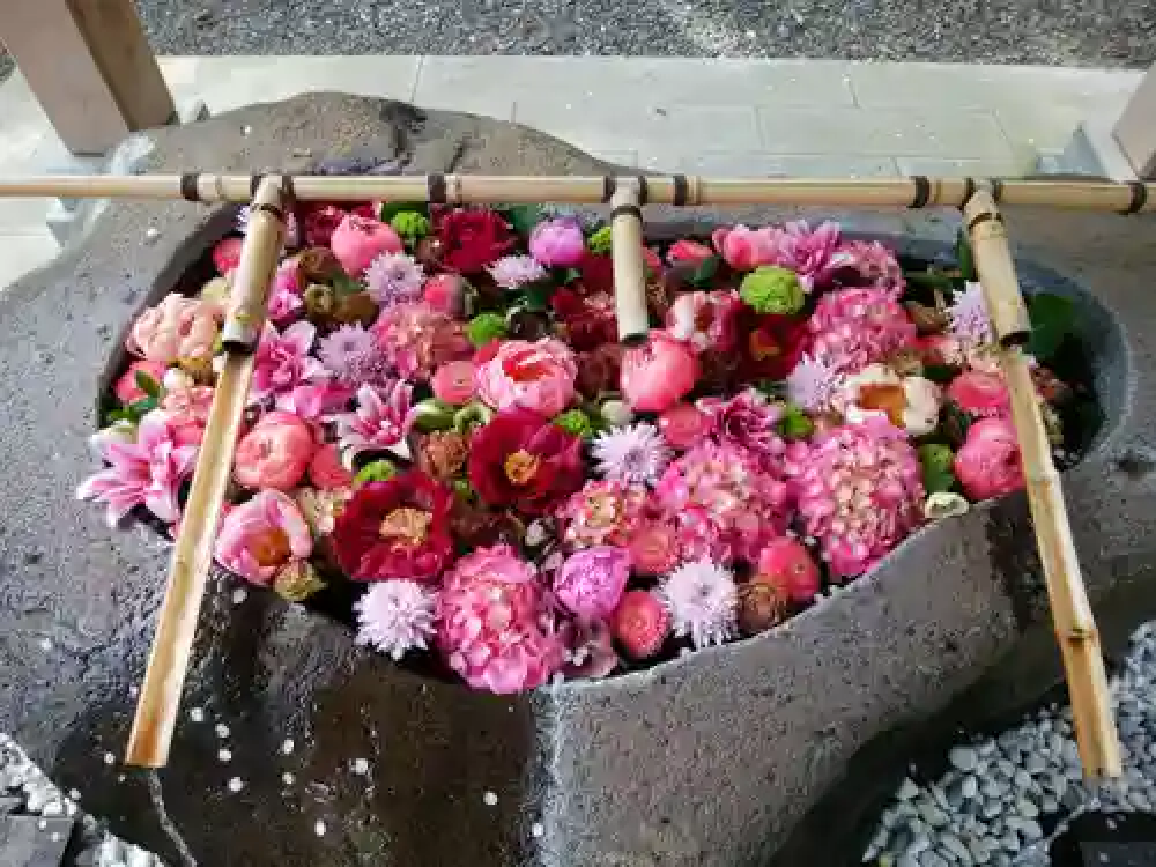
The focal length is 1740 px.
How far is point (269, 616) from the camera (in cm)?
162.2
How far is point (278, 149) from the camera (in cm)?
203.0
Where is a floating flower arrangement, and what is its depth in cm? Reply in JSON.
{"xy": [579, 433], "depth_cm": 177.7}
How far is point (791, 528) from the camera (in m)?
1.76
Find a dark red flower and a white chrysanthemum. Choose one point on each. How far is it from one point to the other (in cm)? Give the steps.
Dark red flower: pixel (396, 530), depth ≈ 167.4 cm
White chrysanthemum: pixel (701, 602), depth ≈ 166.3 cm
Difference across the image ≈ 30.0 cm
Depth difference = 167.4 − 166.3 = 1.1 cm
Straight-line distance = √(difference across the image² + depth difference²) = √(30.0² + 1.1²) = 30.0 cm
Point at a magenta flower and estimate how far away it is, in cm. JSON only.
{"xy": [142, 472], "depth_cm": 172.0}
